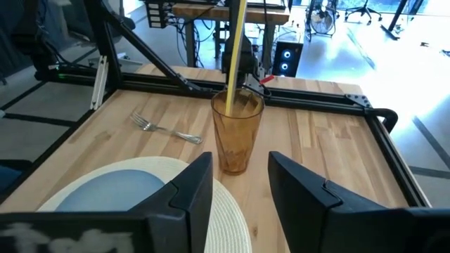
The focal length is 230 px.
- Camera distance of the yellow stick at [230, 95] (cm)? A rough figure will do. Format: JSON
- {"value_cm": 38}
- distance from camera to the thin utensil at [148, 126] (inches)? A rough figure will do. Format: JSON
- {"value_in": 22}
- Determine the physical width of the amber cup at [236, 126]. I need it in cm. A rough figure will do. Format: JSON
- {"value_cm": 7}
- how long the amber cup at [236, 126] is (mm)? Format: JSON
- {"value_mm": 169}
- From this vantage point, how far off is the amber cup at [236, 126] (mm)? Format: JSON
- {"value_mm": 367}
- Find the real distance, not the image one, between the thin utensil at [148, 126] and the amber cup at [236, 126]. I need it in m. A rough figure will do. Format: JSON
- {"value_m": 0.29}
